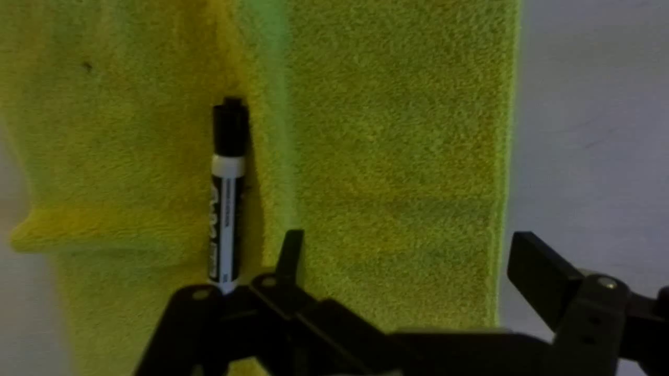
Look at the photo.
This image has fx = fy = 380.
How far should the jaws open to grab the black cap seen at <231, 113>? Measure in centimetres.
Around 1.9 cm across.
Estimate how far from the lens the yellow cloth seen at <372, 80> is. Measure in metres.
That's 0.181 m.
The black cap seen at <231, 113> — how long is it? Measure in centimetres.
3.1 cm or so.
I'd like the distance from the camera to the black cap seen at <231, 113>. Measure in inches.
Close to 7.7 in.
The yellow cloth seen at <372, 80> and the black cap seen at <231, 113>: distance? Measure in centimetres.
It comes to 7.3 cm.
